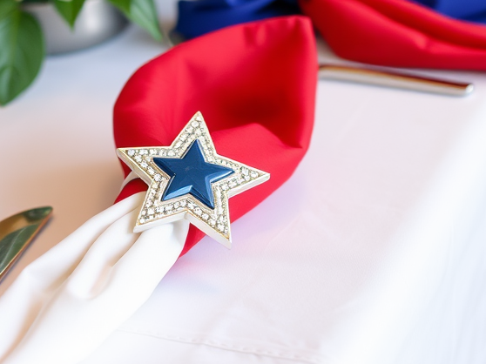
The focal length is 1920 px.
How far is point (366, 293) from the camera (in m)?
0.97
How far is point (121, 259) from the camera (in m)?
0.96
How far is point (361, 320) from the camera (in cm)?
94.8
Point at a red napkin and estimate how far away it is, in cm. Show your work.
Position in the image: (229, 101)
Endpoints: (116, 129), (315, 80)
Span in pixels = √((315 − 116)² + (129 − 80)²) = 205 px
True span ≈ 11.7 cm
Distance = focal length × true span ÷ span in pixels = 1920 × 11.7 ÷ 205 = 109.6 cm
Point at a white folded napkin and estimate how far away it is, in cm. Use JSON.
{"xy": [65, 304], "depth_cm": 93.5}
